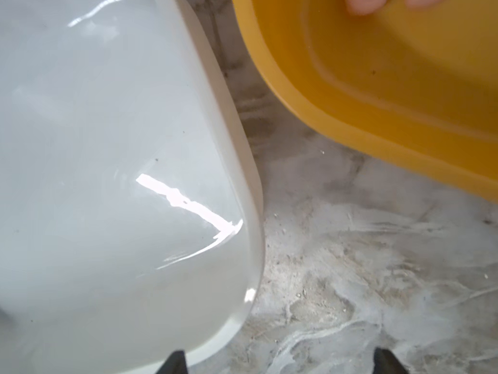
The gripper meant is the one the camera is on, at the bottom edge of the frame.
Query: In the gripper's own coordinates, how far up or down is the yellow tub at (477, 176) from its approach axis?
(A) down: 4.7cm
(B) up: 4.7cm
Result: (B)
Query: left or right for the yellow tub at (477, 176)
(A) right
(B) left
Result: (A)
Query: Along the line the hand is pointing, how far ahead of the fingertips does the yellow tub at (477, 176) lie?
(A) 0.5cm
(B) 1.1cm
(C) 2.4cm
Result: (C)
